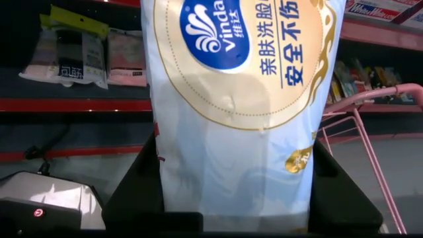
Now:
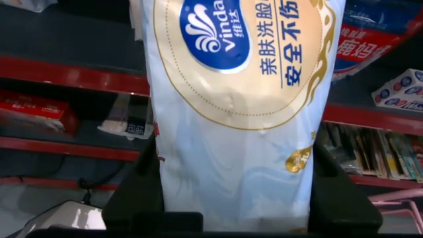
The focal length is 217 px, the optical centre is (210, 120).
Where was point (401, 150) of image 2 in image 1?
[342, 78]
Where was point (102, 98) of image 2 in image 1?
[20, 41]
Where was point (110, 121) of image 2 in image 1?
[35, 67]
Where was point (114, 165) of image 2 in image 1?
[57, 128]
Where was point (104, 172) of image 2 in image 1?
[45, 137]
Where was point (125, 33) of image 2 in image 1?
out of view
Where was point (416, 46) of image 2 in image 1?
out of view
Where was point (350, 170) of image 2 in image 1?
hidden
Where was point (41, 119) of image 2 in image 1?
out of view
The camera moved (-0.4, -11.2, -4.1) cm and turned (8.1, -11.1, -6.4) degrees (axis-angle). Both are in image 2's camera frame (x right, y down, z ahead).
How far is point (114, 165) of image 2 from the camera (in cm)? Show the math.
Match in image 1: (57, 128)
Lens distortion: small
Corrected for the turn = (57, 128) rotated by (-8.1, 11.1, 6.4) degrees = (110, 143)
Parallax in y = 143 - 165 = -22 px
Pixels from centre = 143 - 120 = 23 px
Depth = (focal length * move down - pixels from centre * move ahead) / parallax = (217 * (-11.2) - 23 * (-4.1)) / (-22) = (-2430.4 - (-94.3)) / (-22) = -2336.1 / (-22) = 106.2 cm
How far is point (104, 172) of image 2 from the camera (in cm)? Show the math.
Match in image 1: (45, 137)
Lens distortion: small
Corrected for the turn = (45, 137) rotated by (-8.1, 11.1, 6.4) degrees = (99, 150)
Parallax in y = 150 - 172 = -22 px
Pixels from centre = 150 - 120 = 30 px
Depth = (focal length * move down - pixels from centre * move ahead) / parallax = (217 * (-11.2) - 30 * (-4.1)) / (-22) = (-2430.4 - (-123)) / (-22) = -2307.4 / (-22) = 104.9 cm
